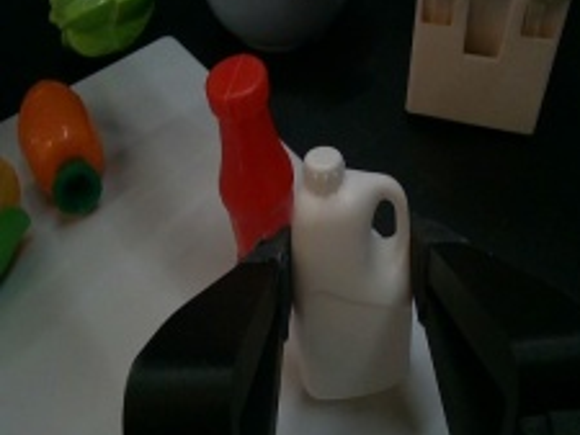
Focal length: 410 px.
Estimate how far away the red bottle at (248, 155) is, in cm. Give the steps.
Physical size ≈ 2.2 cm
Endpoints: (223, 159), (284, 150)
Size in pixels = √((284 - 223)² + (159 - 150)²) = 62 px
Distance = focal length · physical size / size in pixels = 410 · 2.2 / 62 = 14.5 cm
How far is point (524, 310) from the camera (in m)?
0.08
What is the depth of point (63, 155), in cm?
19.7
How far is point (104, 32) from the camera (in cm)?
29.4
